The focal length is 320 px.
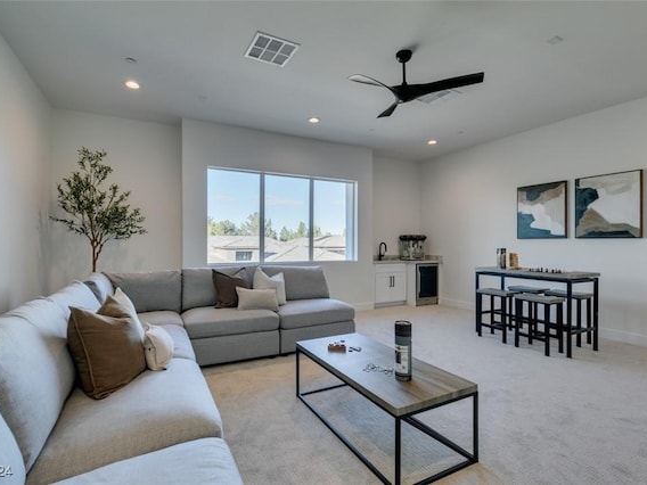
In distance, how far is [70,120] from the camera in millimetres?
4131

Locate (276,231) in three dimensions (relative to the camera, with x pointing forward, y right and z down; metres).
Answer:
(5.15, -0.76, -0.17)

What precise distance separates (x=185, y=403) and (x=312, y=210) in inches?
168

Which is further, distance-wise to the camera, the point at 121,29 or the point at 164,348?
the point at 121,29

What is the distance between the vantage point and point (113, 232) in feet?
13.3

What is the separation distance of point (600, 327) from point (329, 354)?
3.96 m

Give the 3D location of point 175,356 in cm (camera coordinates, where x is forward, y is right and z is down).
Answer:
(205, -95, 73)

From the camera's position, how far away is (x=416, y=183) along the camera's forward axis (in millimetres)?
6877

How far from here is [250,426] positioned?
6.80 feet

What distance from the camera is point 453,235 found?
617 cm

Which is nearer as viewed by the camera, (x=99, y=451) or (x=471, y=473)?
(x=99, y=451)

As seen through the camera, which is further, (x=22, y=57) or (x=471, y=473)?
(x=22, y=57)

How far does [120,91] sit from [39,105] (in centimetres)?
91

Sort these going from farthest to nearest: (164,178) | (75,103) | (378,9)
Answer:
(164,178) → (75,103) → (378,9)

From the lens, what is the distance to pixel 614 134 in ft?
13.4

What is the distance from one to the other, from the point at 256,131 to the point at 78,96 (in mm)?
2205

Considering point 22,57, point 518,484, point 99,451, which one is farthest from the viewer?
point 22,57

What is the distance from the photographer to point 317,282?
4.16 m

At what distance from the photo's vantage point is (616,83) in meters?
3.50

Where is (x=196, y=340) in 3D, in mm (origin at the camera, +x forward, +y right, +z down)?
(2957, -1176, 910)

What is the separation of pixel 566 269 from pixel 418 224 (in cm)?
281

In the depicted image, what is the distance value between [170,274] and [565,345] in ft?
14.9

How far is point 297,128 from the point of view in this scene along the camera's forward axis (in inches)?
189
